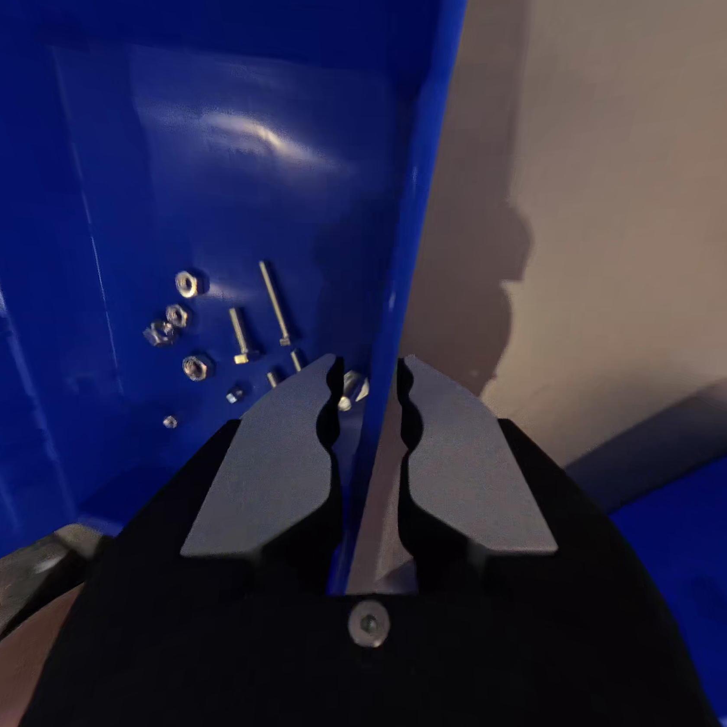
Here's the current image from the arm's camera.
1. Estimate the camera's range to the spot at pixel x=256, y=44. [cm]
approximately 14.4 centimetres
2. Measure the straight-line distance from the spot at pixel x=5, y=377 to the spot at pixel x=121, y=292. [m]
approximately 0.072 metres
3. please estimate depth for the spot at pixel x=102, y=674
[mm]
approximately 48 millimetres
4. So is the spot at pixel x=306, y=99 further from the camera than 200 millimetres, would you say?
no
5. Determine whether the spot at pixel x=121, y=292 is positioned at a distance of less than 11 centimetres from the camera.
no
